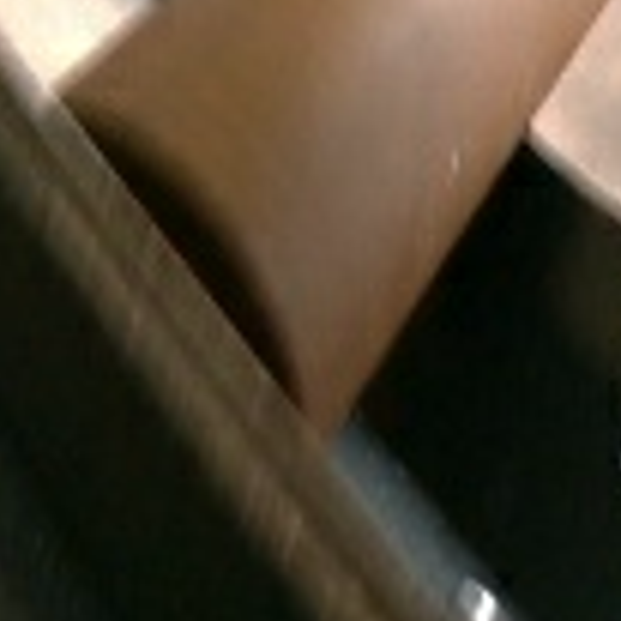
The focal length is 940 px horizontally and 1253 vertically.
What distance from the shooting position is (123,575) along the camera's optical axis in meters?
0.097

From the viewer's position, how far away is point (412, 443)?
0.547 feet

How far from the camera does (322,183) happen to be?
93mm

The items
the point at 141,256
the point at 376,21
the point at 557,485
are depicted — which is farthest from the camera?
the point at 557,485

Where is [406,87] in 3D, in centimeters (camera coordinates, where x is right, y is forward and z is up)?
(1.1, 10.2, 1.8)

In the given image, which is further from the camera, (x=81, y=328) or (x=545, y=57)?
(x=545, y=57)

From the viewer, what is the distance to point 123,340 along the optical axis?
7.3cm

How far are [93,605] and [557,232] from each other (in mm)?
88

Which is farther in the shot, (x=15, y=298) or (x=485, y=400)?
(x=485, y=400)

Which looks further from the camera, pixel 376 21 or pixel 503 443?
pixel 503 443

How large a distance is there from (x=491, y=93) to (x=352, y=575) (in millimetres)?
63

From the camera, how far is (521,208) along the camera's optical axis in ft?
0.519

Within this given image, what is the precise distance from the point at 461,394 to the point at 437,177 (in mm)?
61

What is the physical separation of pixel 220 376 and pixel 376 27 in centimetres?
4.4

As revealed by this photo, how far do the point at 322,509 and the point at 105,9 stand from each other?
26.3cm

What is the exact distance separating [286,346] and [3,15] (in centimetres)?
17.3

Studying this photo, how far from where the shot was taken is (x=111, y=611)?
0.105 m

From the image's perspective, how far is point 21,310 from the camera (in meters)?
0.090

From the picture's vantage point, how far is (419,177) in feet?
0.340

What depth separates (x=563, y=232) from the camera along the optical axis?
0.505 ft

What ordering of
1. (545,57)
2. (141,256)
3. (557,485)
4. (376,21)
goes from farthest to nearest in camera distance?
(557,485)
(545,57)
(376,21)
(141,256)

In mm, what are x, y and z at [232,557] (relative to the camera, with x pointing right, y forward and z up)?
(-6, 73, -14)

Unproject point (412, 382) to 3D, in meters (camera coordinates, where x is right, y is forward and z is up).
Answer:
(0.019, 0.167, -0.010)
